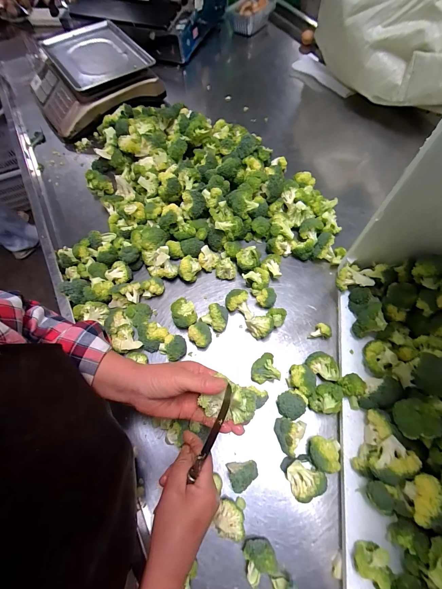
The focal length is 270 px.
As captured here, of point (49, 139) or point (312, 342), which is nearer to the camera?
point (312, 342)

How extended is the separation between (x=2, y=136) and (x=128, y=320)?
1.286 meters

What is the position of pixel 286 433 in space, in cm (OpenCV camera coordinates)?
(10.1, 21.6, 41.6)

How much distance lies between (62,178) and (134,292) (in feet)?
1.445

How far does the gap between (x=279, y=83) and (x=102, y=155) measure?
60.7cm

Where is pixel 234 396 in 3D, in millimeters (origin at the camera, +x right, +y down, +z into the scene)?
(15, 115, 298)

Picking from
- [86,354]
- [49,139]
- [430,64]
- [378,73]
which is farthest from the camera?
[49,139]

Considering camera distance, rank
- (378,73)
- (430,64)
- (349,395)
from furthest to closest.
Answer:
(378,73) → (430,64) → (349,395)

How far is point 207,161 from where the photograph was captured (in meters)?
0.628

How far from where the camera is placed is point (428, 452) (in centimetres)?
37.3

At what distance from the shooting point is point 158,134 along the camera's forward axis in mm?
684

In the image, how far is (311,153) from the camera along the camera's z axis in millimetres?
898

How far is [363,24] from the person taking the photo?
66.7 centimetres

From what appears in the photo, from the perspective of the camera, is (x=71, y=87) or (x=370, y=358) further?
(x=71, y=87)

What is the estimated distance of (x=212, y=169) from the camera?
0.612 m

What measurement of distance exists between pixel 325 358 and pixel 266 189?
1.326 ft

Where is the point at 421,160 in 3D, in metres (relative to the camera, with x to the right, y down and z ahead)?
(0.248, -0.165, 0.328)

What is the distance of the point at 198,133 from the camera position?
0.632 m

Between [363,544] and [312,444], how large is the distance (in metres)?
0.123

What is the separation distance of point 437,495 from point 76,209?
0.855 metres

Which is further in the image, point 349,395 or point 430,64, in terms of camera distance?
point 430,64

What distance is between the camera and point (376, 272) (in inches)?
18.77

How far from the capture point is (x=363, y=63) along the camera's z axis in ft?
2.297
